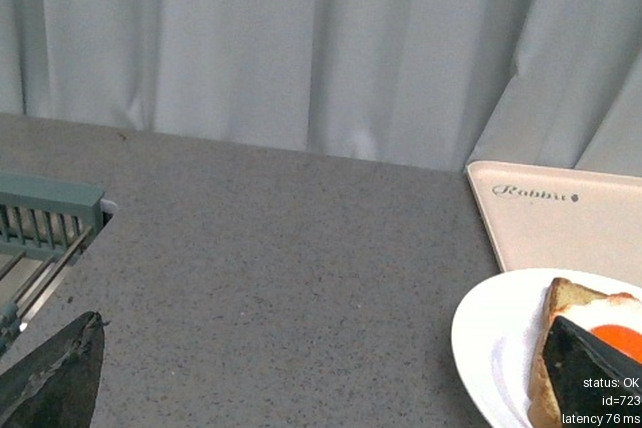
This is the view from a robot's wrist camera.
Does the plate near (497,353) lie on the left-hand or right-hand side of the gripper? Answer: Pretty sure it's right.
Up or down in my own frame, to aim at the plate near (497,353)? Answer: In the picture, down.
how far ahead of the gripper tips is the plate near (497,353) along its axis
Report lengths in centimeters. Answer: Around 21.7 cm to go.
